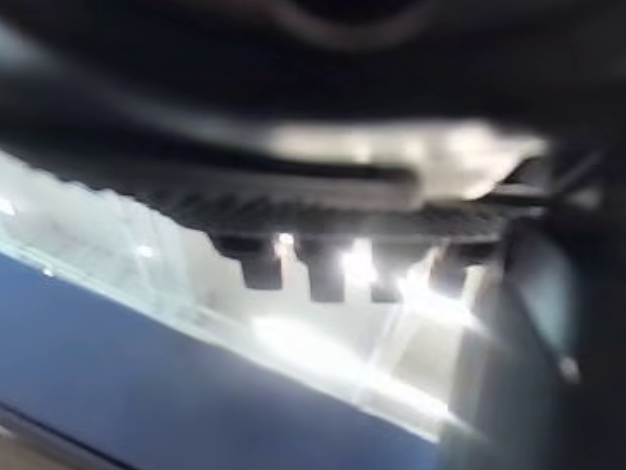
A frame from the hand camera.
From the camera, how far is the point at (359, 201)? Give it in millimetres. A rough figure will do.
Approximately 50 mm
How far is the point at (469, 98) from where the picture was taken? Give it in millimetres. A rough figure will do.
Approximately 45 mm
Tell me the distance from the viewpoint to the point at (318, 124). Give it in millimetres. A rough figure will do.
Approximately 46 mm
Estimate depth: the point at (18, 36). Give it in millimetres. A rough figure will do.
Approximately 44 mm
